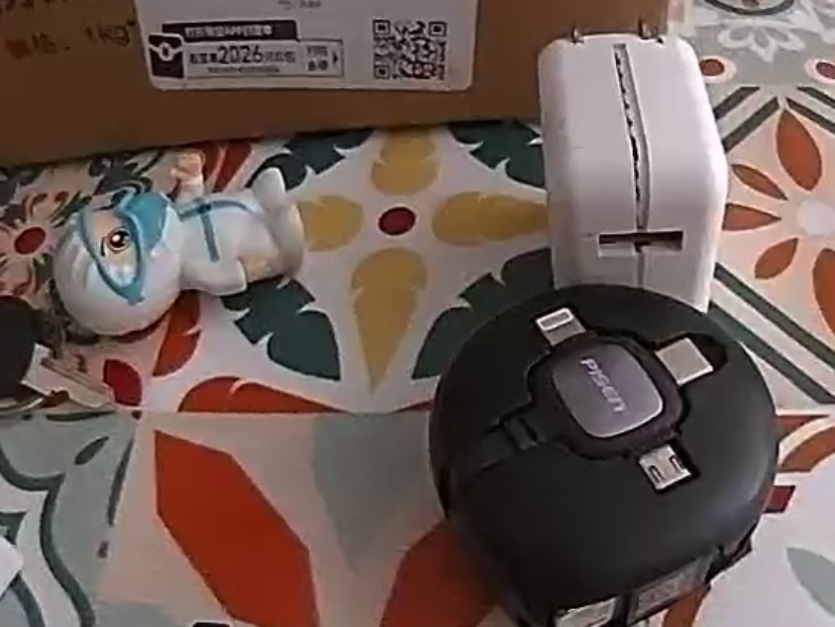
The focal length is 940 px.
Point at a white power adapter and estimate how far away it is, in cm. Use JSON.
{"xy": [633, 148], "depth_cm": 14.4}
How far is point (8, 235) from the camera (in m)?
0.202
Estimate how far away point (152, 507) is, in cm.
15.8
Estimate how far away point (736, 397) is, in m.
0.140
